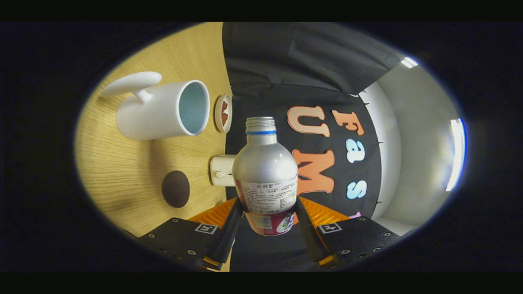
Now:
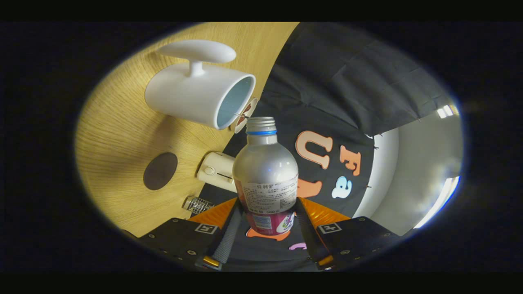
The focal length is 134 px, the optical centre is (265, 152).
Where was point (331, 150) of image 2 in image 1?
[324, 117]
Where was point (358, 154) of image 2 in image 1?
[352, 114]
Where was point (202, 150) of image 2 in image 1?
[204, 158]
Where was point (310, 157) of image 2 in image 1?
[308, 130]
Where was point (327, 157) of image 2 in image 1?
[324, 125]
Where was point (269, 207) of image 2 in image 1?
moved
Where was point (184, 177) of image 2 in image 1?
[201, 187]
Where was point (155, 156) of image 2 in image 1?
[163, 178]
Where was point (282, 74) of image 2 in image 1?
[241, 65]
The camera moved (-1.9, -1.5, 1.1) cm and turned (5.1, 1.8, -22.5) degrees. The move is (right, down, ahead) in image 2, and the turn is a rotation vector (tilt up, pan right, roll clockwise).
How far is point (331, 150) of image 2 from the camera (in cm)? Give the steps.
Same point in image 1: (324, 117)
Lens distortion: too large to triangulate
Estimated depth ≈ 95.0 cm
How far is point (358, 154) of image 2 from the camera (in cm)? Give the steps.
Same point in image 1: (352, 114)
Lens distortion: too large to triangulate
Estimated depth ≈ 96.2 cm
